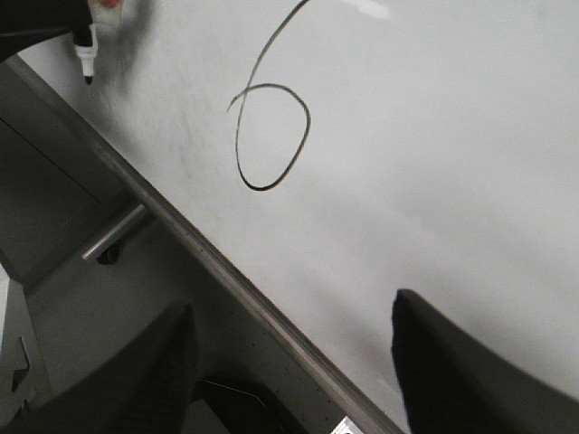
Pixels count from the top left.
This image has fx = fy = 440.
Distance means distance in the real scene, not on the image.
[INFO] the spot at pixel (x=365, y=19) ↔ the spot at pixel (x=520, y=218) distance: 11 cm.
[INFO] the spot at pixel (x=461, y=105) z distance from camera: 18 cm.
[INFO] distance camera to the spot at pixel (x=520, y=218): 17 cm.
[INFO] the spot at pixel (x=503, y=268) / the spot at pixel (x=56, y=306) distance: 151 cm.
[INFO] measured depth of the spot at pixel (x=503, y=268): 18 cm.
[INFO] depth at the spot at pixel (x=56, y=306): 141 cm.
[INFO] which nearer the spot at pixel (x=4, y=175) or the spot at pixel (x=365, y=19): The spot at pixel (x=365, y=19).
